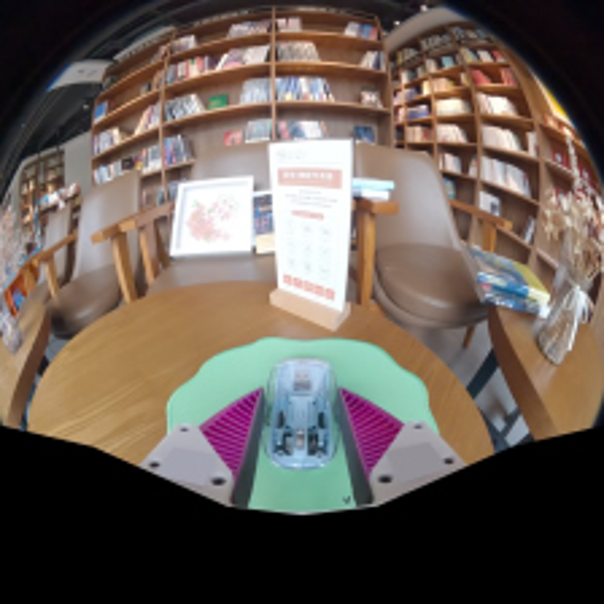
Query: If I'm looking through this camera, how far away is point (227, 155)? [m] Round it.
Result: 0.77
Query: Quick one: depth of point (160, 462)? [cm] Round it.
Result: 6
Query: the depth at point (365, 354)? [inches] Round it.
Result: 10
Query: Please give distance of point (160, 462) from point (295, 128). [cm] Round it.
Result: 183
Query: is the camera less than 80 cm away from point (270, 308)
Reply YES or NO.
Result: YES
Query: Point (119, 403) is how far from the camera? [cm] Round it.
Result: 18
